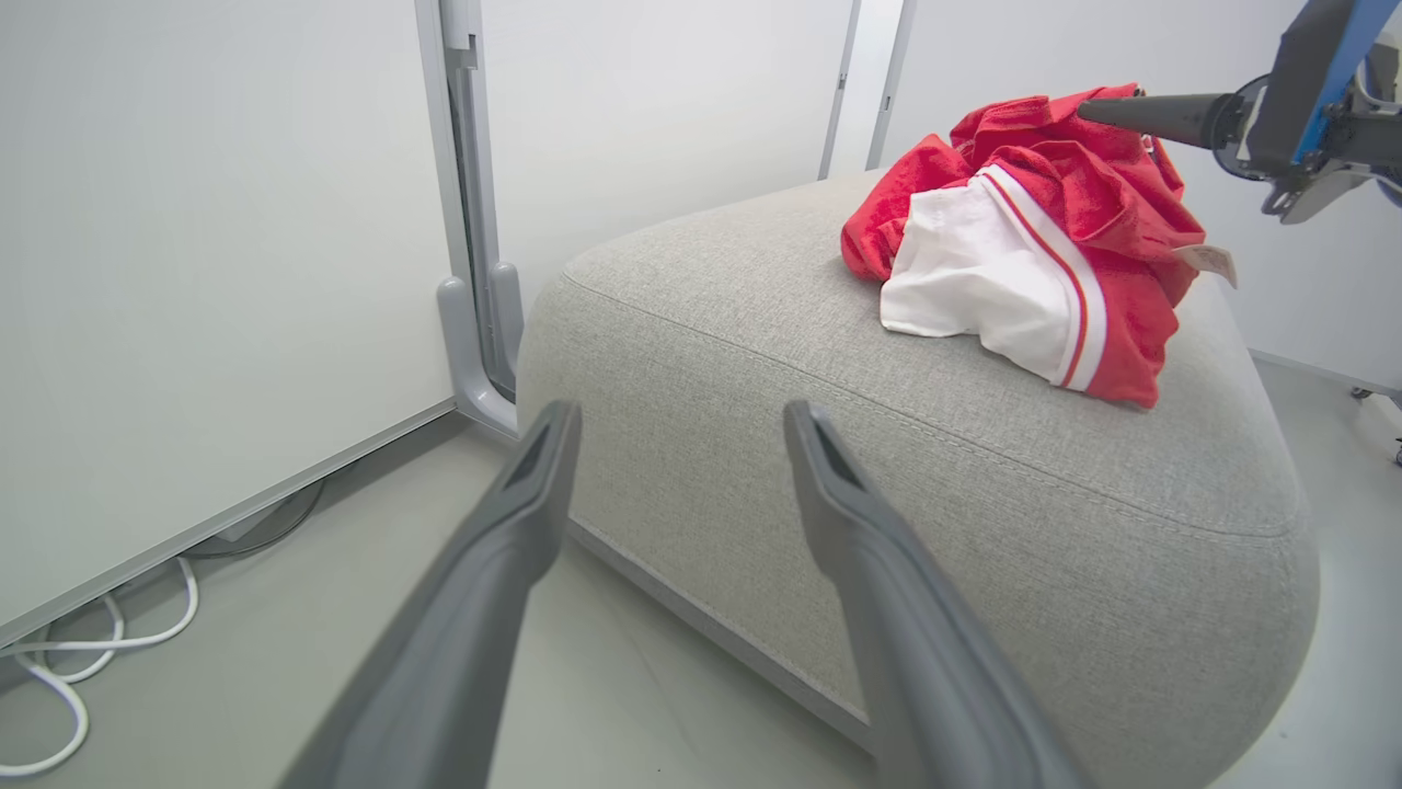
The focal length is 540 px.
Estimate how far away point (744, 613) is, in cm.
39.2
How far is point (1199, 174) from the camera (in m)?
1.032
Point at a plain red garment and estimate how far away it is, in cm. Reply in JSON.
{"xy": [1107, 190], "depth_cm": 27.6}
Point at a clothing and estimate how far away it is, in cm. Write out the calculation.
Location: (1020, 228)
Edges: (889, 170), (1186, 263)
Apparent size = √((1186 − 889)² + (263 − 170)²) = 311 px
Actual size ≈ 18.2 cm
Distance from the camera = focal length × actual size ÷ apparent size = 540 × 18.2 ÷ 311 = 31.6 cm
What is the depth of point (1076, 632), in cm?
25.2
